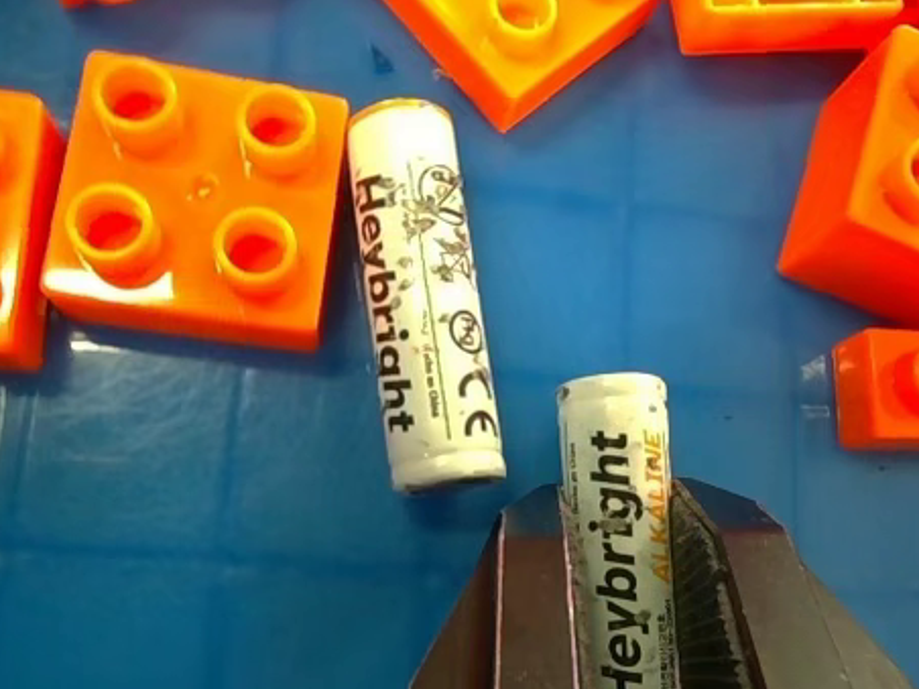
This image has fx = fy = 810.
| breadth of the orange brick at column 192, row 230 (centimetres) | 3.1 |
